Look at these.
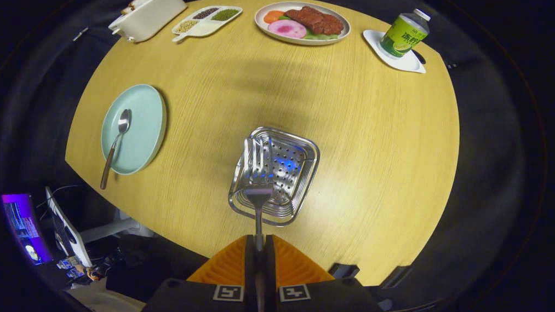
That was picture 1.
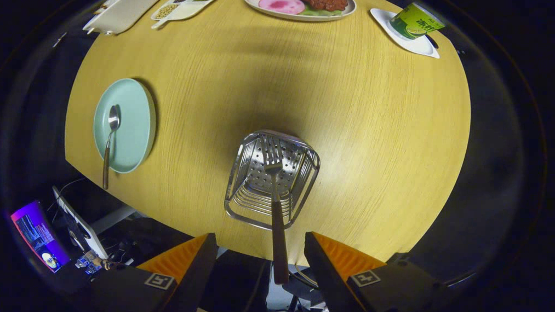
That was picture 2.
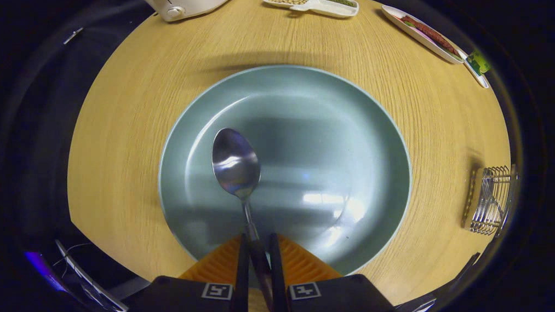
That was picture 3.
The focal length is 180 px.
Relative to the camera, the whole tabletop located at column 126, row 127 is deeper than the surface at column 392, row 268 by 45 mm.
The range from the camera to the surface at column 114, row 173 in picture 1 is 296 mm.
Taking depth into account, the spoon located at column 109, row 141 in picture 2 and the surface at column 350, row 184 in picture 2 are 489 mm apart.
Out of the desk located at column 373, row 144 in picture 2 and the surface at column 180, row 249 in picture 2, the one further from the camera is the desk located at column 373, row 144 in picture 2.
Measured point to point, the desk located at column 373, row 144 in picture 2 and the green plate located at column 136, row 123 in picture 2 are 412 mm apart.
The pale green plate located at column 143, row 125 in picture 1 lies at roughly 286 mm from the camera.
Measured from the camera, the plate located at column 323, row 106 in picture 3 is 152 mm away.
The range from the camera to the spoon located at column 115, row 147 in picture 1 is 285 mm.
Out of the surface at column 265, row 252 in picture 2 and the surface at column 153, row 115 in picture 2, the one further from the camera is the surface at column 265, row 252 in picture 2.
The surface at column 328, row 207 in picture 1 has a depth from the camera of 266 mm.
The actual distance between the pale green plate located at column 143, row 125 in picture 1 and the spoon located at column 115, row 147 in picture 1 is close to 105 mm.
